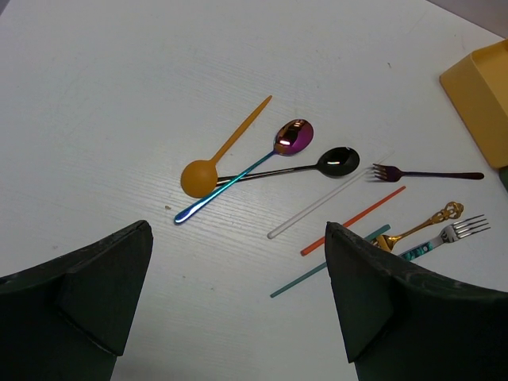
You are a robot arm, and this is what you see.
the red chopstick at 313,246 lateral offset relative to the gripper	right: 8.5 cm
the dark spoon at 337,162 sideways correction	right: 12.0 cm
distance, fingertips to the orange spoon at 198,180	21.9 cm
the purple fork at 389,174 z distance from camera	43.9 cm
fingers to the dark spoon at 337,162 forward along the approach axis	20.6 cm
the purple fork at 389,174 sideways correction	right: 20.4 cm
